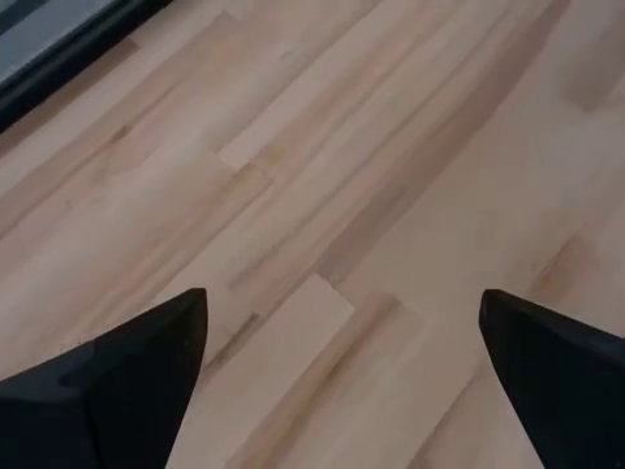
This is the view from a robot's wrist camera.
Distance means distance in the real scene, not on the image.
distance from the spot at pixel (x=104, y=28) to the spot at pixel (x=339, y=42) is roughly 0.196 m
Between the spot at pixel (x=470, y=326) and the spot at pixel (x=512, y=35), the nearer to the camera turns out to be the spot at pixel (x=470, y=326).
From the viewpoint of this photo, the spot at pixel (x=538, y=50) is 0.387 m away.
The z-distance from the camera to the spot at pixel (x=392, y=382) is 0.297 m.
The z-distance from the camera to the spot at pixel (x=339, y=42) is 0.373 m.
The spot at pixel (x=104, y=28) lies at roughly 0.342 m from the camera.
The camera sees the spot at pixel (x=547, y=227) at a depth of 0.338 m.
